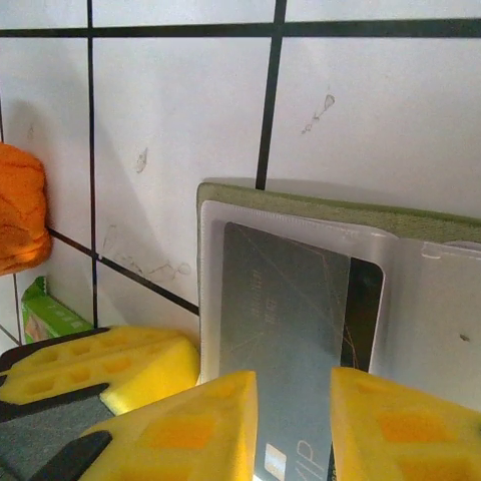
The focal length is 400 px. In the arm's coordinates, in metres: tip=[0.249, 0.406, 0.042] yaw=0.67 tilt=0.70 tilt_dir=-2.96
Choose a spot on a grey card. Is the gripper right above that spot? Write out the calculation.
Grey card: pixel (284, 301)
Spot straight below the gripper: (330, 363)
Gap right in the image ≈ -0.015 m
Gap up in the image ≈ 0.015 m
Image right, in the arm's axes = (cos(yaw), sin(yaw)) = (cos(0.67), sin(0.67)) = (0.784, 0.621)
Image up, in the arm's axes = (-sin(yaw), cos(yaw)) = (-0.621, 0.784)
Move = gap right · image right + gap up · image up = -0.015 · (0.784, 0.621) + 0.015 · (-0.621, 0.784) = (-0.021, 0.002) m
Target = tip + move = (0.249, 0.406) + (-0.021, 0.002) = (0.228, 0.408) m
Length of the move = √((-0.021)² + 0.002²) = 0.021 m
Lined up (within 0.02 m)? 0.021 ≥ 0.02, so no
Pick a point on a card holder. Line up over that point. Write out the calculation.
Card holder: pixel (364, 213)
Spot straight below the gripper: (330, 363)
Gap right in the image ≈ 0.007 m
Gap up in the image ≈ 0.040 m
Image right, in the arm's axes = (cos(yaw), sin(yaw)) = (cos(0.67), sin(0.67)) = (0.784, 0.621)
Image up, in the arm's axes = (-sin(yaw), cos(yaw)) = (-0.621, 0.784)
Move = gap right · image right + gap up · image up = 0.007 · (0.784, 0.621) + 0.040 · (-0.621, 0.784) = (-0.019, 0.036) m
Target = tip + move = (0.249, 0.406) + (-0.019, 0.036) = (0.230, 0.442) m
Length of the move = √((-0.019)² + 0.036²) = 0.041 m
Already lined up (within 0.02 m)? 0.041 ≥ 0.02, so no
